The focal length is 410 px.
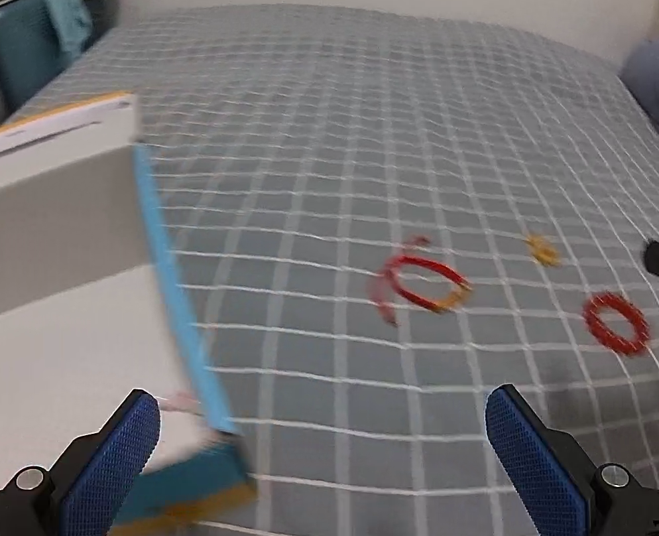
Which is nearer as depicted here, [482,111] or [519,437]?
[519,437]

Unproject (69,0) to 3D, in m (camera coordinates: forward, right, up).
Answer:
(0.723, -0.663, 0.703)

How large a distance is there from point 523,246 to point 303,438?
0.962 feet

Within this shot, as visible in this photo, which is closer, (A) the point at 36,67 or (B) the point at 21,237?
(B) the point at 21,237

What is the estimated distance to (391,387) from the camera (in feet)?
0.879

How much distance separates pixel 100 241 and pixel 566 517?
1.121 ft

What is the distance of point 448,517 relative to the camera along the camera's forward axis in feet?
0.681

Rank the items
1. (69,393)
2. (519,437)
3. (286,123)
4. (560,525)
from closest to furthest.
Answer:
(560,525) < (519,437) < (69,393) < (286,123)

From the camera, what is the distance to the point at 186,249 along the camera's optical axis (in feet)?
1.161

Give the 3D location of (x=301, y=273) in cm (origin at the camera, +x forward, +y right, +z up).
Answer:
(33.8, -2.3, -0.5)

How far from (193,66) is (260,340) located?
2.320 ft

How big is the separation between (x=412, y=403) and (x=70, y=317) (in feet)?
0.912

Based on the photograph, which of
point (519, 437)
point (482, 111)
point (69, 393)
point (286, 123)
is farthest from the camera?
point (482, 111)

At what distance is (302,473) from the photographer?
22.4 centimetres

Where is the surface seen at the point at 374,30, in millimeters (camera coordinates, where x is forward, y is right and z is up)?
(866, 110, 575)

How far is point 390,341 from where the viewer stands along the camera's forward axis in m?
0.294

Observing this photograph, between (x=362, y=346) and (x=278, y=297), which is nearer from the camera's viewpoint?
(x=362, y=346)

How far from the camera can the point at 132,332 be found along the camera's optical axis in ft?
0.939

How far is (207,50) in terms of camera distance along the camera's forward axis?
0.793 m

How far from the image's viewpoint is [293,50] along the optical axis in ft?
2.585

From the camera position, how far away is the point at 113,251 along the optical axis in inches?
12.15

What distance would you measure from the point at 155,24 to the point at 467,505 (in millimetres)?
1193

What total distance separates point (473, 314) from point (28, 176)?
1.175ft
